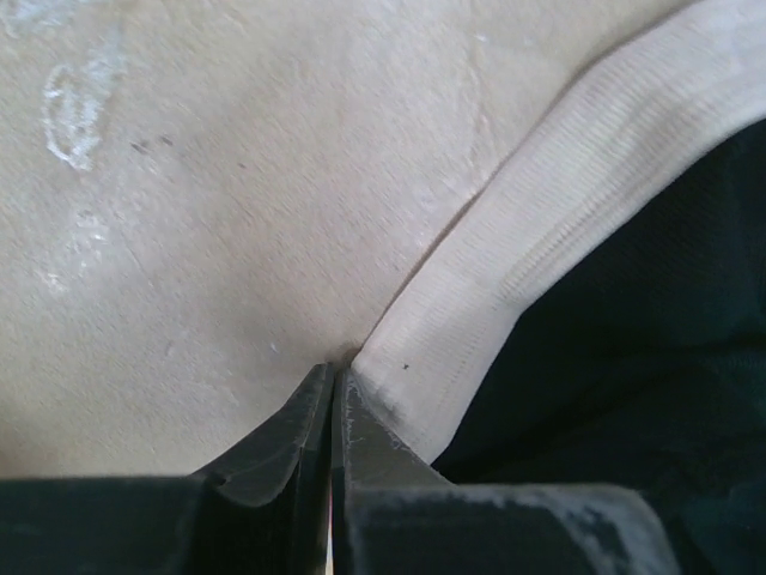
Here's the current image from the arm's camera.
**In this picture, how far from the camera is the black fabric @ x=673, y=383?**
0.143 m.

**Is the black fabric @ x=673, y=383 sitting left or right of the fingertips?**
Right.

